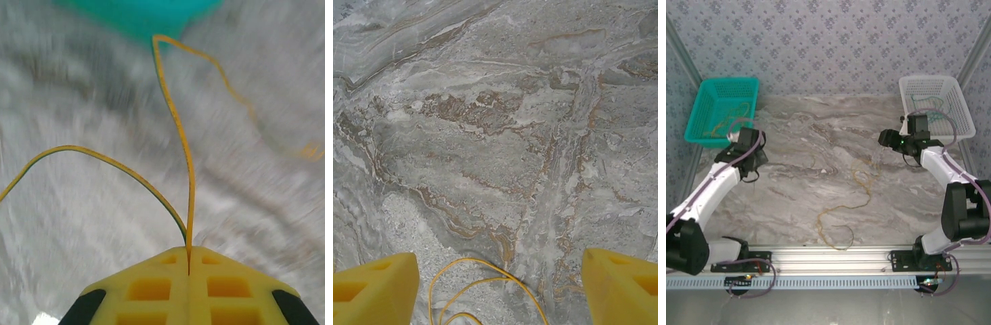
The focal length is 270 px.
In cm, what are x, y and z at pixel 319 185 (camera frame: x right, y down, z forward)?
(14.3, 2.1, 23.0)

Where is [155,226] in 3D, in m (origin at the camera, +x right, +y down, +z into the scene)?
(-0.006, 0.054, 0.221)

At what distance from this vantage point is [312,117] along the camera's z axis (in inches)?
9.48

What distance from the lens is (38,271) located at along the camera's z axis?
214 millimetres

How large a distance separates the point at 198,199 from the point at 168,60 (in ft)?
0.43

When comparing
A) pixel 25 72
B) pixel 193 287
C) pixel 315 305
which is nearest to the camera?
pixel 193 287

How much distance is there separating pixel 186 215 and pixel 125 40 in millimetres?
168

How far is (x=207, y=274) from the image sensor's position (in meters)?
0.07

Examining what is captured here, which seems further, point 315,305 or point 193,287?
point 315,305

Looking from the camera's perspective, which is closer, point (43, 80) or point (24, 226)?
point (24, 226)

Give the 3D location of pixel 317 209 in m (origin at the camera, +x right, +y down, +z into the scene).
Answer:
(0.139, 0.042, 0.226)

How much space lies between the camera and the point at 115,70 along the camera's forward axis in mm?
243

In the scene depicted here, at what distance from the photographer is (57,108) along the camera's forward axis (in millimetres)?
236

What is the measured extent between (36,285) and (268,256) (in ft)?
0.62

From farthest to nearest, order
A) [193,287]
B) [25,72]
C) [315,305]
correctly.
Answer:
[25,72]
[315,305]
[193,287]

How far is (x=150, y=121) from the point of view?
0.24 meters

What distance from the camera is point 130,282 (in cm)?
6.9

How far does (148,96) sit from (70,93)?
6.8 cm

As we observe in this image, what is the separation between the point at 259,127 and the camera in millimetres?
238

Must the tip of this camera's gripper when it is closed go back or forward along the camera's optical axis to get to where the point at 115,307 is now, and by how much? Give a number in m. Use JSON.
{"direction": "back", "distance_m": 0.034}

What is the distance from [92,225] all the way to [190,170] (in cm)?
9.3

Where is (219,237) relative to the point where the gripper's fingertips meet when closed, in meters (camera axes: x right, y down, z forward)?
(0.039, 0.029, 0.128)

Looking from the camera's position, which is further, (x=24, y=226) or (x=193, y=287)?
(x=24, y=226)

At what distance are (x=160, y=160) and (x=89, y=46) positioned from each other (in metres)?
0.12

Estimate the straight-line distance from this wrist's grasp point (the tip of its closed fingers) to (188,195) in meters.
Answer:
0.13

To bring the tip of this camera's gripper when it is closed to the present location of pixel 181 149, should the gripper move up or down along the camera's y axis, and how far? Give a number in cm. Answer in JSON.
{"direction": "up", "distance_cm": 4.7}

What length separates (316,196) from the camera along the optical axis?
228 millimetres
